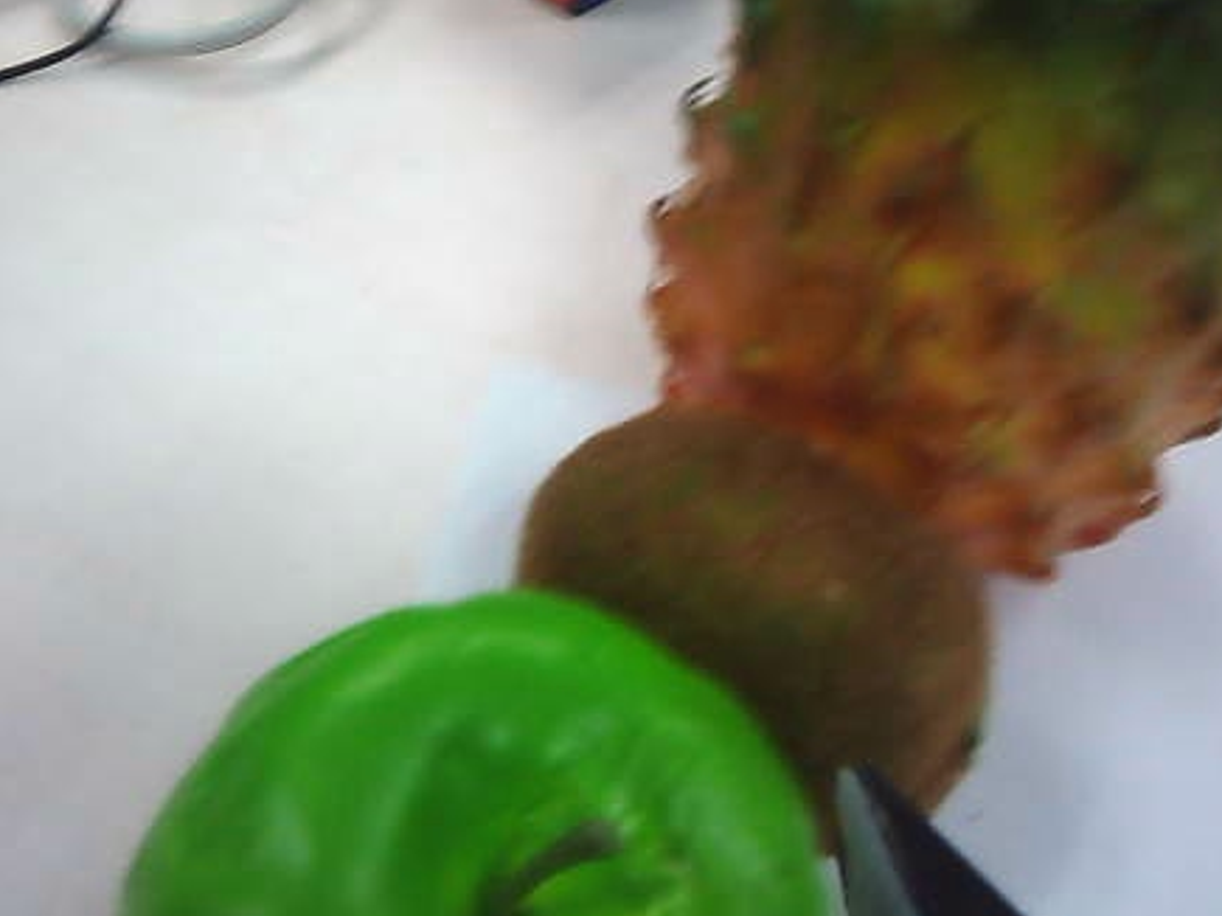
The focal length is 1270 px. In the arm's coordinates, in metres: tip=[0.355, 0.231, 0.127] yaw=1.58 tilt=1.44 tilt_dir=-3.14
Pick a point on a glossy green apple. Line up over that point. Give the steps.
Glossy green apple: pixel (487, 796)
Where the gripper would land: below the image
Error right in the image ≈ 0.012 m
Error up in the image ≈ 0.018 m
Image right, in the arm's axes = (cos(yaw), sin(yaw)) = (cos(1.58), sin(1.58)) = (-0.009, 1.000)
Image up, in the arm's axes = (-sin(yaw), cos(yaw)) = (-1.000, -0.009)
Move = error right × image right + error up × image up = 0.012 × (-0.009, 1.000) + 0.018 × (-1.000, -0.009) = (-0.018, 0.012) m
New position = tip + move = (0.355, 0.231) + (-0.018, 0.012) = (0.337, 0.243) m
Length of the move = √((-0.018)² + 0.012²) = 0.022 m
Already lined up (within 0.02 m)? 0.022 ≥ 0.02, so no
